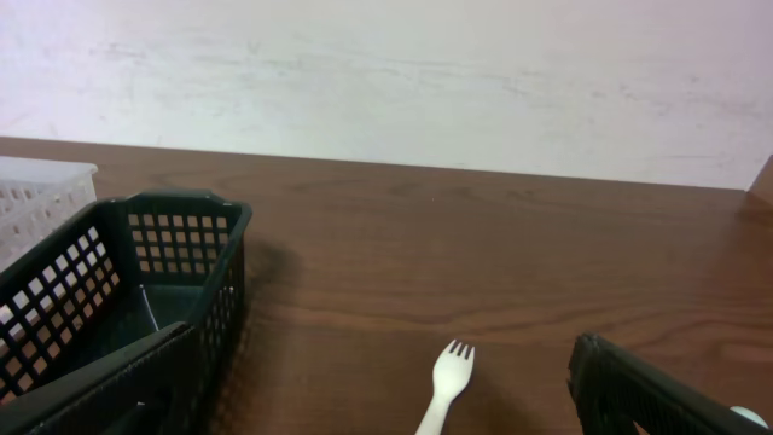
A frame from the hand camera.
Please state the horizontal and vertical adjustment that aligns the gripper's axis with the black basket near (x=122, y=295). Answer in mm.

It's 222 millimeters to the left and 127 millimeters down in the gripper's frame.

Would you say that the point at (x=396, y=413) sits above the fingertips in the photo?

No.

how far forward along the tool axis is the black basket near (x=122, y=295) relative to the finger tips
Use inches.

Close to 7.8 inches.

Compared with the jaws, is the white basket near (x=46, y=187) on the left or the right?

Confirmed: left.

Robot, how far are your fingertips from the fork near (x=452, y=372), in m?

0.214 meters in a straight line.

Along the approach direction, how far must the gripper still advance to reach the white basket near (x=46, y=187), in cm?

26.6 centimeters forward.

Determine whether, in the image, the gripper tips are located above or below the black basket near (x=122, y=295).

In the image, the gripper tips are below the black basket near (x=122, y=295).

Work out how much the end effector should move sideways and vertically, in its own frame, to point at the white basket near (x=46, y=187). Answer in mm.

The in-plane displacement from the gripper axis to the white basket near (x=46, y=187) amounts to 315 millimeters to the left and 55 millimeters down.

